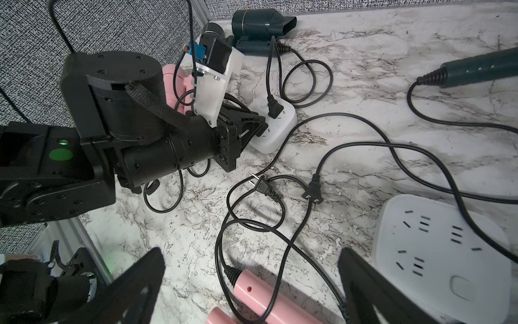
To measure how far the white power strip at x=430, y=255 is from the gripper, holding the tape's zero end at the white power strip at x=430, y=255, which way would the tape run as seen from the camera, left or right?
left
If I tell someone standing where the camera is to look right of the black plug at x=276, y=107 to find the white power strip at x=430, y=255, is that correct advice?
yes
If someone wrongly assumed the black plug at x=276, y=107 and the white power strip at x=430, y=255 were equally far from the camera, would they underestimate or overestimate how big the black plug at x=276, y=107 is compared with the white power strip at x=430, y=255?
underestimate
